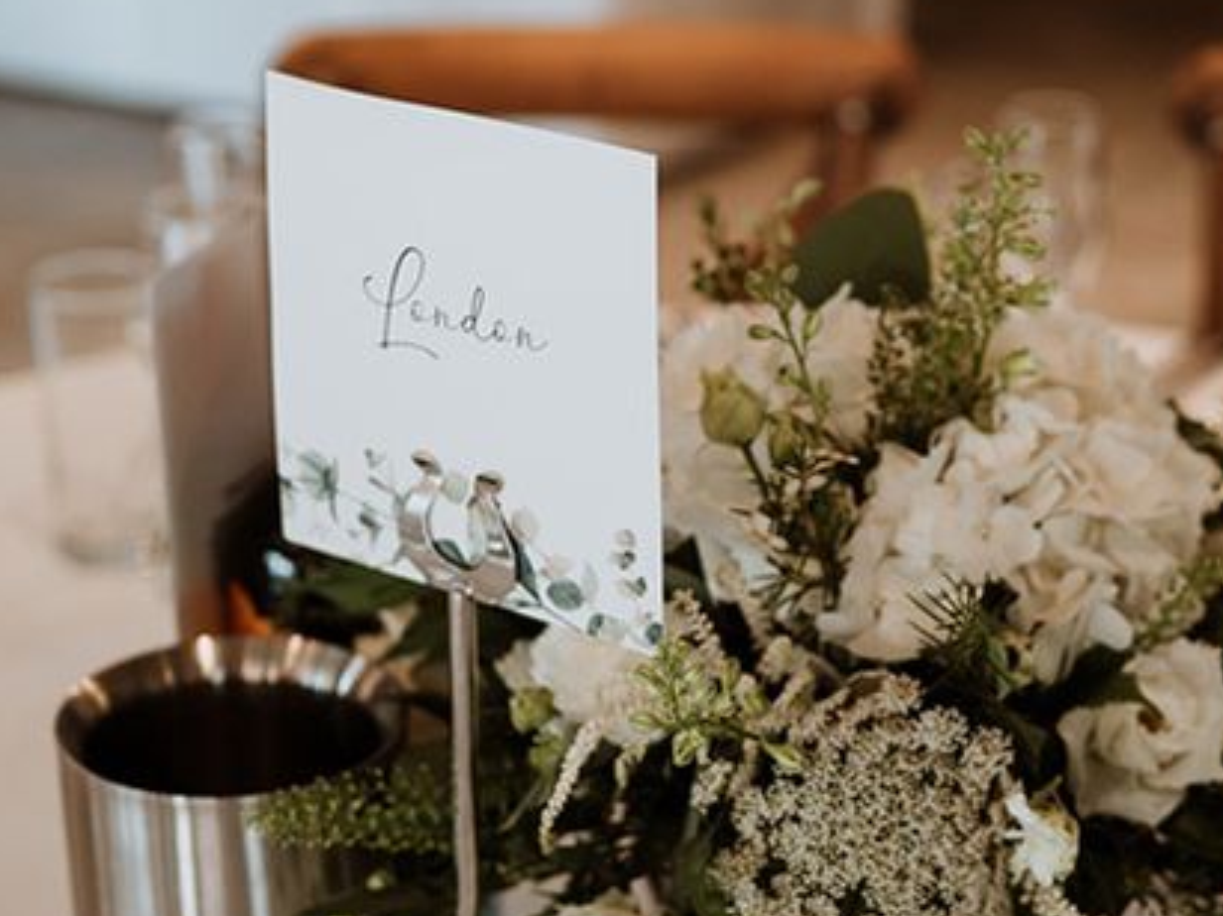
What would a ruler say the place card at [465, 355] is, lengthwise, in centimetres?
15.3
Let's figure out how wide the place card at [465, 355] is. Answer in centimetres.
10.5
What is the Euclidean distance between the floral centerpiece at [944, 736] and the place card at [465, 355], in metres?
0.159
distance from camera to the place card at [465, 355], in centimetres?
112.3
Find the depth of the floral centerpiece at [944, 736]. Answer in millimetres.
1135
